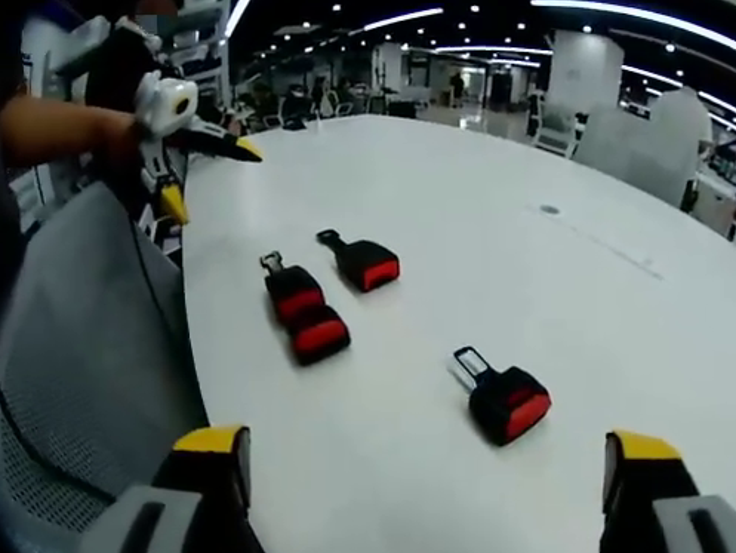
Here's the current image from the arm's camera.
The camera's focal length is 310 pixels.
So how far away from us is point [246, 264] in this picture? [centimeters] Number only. 40.7
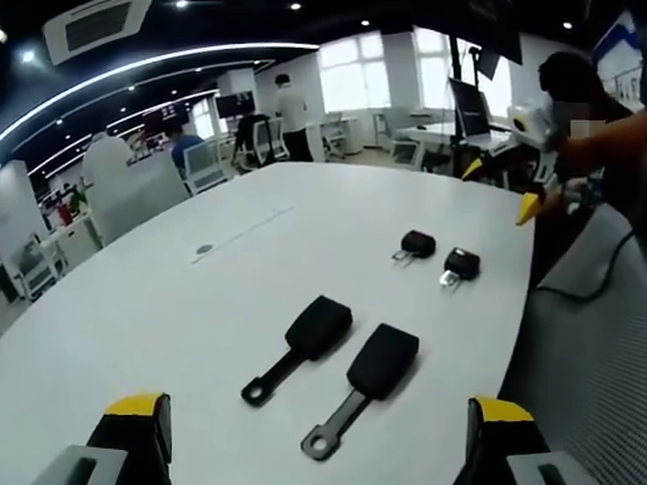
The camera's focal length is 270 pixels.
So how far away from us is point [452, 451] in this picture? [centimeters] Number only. 15.9
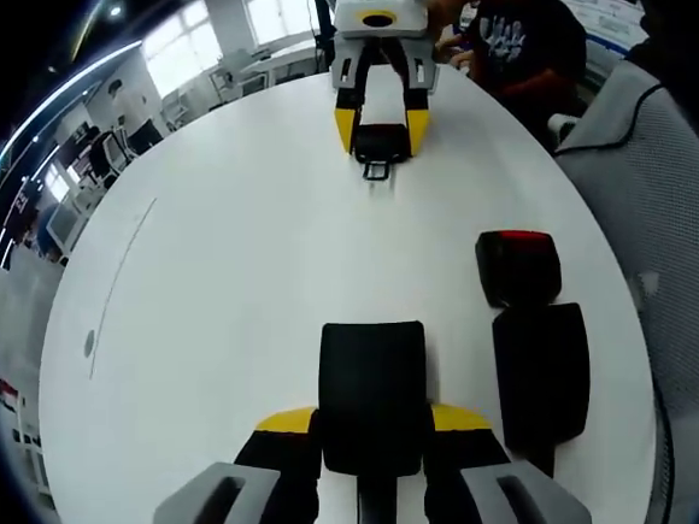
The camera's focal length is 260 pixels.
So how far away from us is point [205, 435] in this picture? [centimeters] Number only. 12.5
